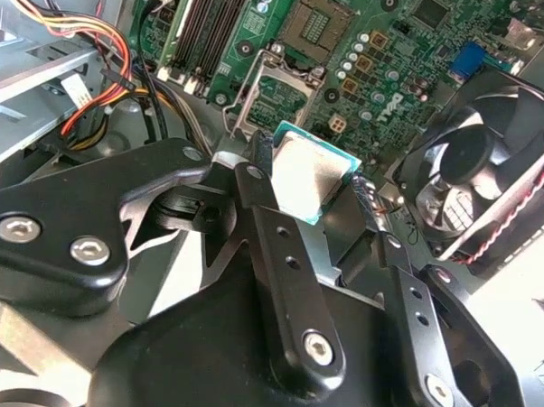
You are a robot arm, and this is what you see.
Let me know whether pixel (264, 148) is farther from the camera than 3 inches. Write 1 for yes and 0 for no.
1
Relative to the camera, is the cpu at (313, 175) farther off than pixel (211, 67)? Write 1 for yes and 0 for no.
0
Looking at this photo, would you say pixel (472, 246) is nearer to the camera than pixel (288, 350)? Write 1 for yes and 0 for no.
0
distance camera pixel (63, 220)
In inches, please. Spell it out.
Three inches.
What depth does the camera see pixel (370, 363) at (inches)? Spell it out.
Three inches.
